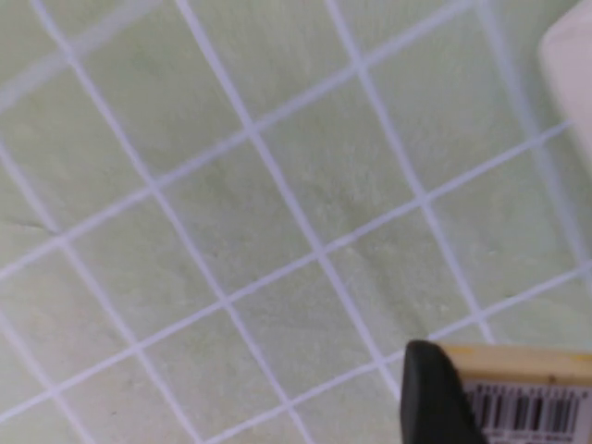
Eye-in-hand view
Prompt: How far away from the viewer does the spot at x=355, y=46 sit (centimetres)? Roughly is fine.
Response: About 18 centimetres.

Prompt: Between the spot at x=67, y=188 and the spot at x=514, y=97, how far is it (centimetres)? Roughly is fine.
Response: About 16 centimetres.

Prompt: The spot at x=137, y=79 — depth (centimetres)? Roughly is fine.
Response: About 19 centimetres.

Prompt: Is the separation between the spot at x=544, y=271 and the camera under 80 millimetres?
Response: No.

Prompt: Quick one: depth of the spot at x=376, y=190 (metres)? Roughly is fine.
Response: About 0.20 metres.

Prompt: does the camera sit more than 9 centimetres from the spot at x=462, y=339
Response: Yes.

